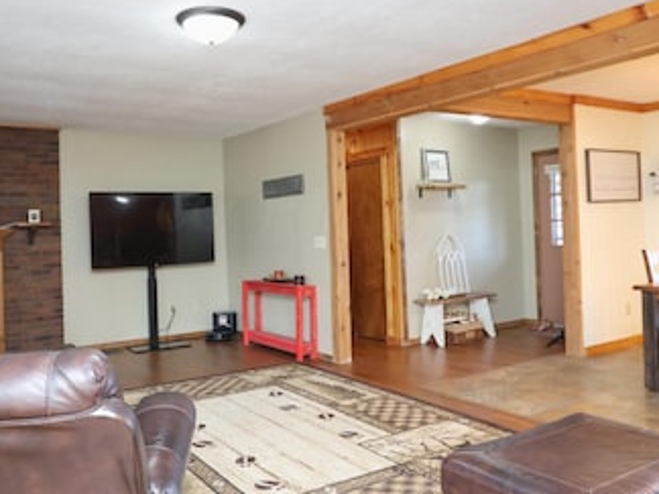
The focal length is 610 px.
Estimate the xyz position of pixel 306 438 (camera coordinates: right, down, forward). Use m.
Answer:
(-0.14, 1.08, 3.52)

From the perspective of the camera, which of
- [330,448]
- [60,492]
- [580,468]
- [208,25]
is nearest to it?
[60,492]

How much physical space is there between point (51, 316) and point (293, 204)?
266 centimetres

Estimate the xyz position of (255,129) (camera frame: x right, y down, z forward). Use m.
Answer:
(-0.80, -1.26, 6.36)

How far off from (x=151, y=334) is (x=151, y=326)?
8 cm

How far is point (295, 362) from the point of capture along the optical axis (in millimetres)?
5518

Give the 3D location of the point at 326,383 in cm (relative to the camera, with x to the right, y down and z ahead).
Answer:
(-4, 104, 477)

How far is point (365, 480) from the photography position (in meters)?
2.92

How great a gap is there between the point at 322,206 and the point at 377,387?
177 centimetres

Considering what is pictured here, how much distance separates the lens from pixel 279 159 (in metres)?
6.09

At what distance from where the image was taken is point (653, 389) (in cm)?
439

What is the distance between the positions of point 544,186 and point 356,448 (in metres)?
4.89

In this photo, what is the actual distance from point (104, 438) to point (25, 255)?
5139mm

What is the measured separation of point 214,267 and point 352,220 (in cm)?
170

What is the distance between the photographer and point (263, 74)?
4.15m

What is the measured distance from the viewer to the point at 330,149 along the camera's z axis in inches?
213

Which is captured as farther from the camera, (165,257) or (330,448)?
(165,257)

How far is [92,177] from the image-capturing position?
6209 mm

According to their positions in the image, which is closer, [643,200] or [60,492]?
[60,492]

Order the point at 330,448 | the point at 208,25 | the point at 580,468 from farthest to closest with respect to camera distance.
1. the point at 330,448
2. the point at 208,25
3. the point at 580,468

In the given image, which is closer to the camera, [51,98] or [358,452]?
[358,452]

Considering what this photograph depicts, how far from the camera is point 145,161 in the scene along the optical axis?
6.54 metres

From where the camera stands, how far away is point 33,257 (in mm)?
5860
